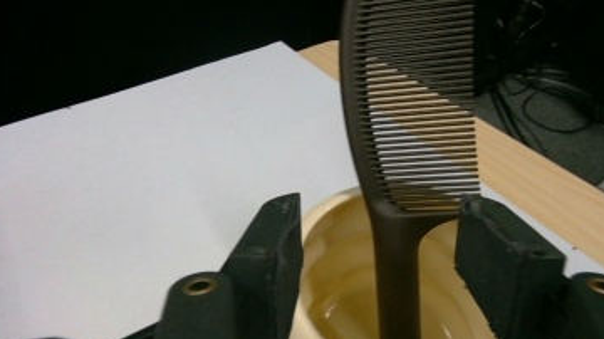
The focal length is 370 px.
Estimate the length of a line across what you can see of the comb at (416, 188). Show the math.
Physical size ≈ 3.9 cm
Endpoints: (363, 190), (478, 186)
Apparent size = √((478 − 363)² + (190 − 186)²) = 115 px
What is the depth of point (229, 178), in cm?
30.0
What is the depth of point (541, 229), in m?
0.269
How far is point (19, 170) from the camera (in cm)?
30.0
